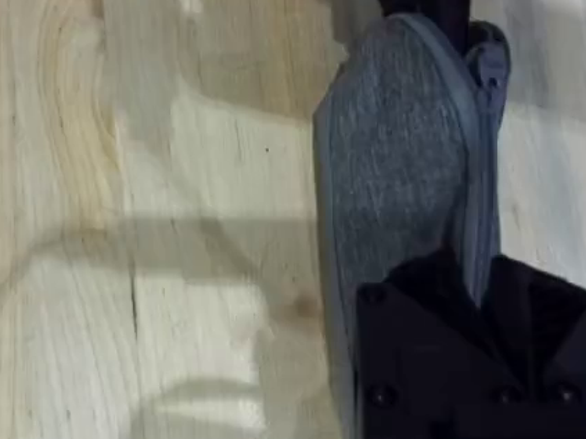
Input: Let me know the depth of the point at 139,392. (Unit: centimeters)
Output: 25.3 centimeters or so.
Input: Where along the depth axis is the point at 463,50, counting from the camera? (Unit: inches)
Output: 8.2 inches, roughly.
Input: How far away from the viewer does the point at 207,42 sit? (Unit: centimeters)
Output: Looks like 28.1 centimeters.
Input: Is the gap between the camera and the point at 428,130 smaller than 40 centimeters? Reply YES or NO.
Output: YES
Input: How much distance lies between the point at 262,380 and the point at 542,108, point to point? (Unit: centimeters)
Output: 22.2 centimeters or so.
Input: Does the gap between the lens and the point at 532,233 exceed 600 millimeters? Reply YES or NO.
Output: NO
